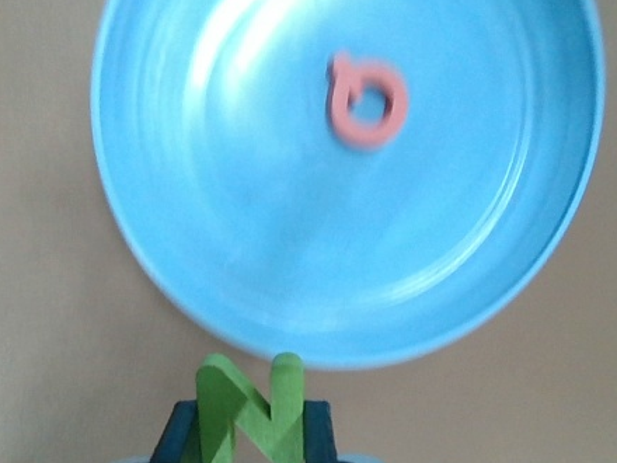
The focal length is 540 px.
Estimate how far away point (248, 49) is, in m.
0.210
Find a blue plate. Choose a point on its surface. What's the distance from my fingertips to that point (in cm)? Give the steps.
Where the fingertips would meet: pixel (250, 430), depth ≈ 16.4 cm
Blue plate: pixel (326, 250), depth ≈ 23.1 cm
Forward = object depth − fingertip depth = 23.1 − 16.4 = 6.7 cm
Right of the fingertips ≈ 2.8 cm
Down from the fingertips ≈ -5.2 cm
Straight-line distance = √(forward² + right² + down²) = √(6.7² + 2.8² + (-5.2)²) = 8.9 cm
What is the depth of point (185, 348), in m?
0.236
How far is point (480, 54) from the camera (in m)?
0.223
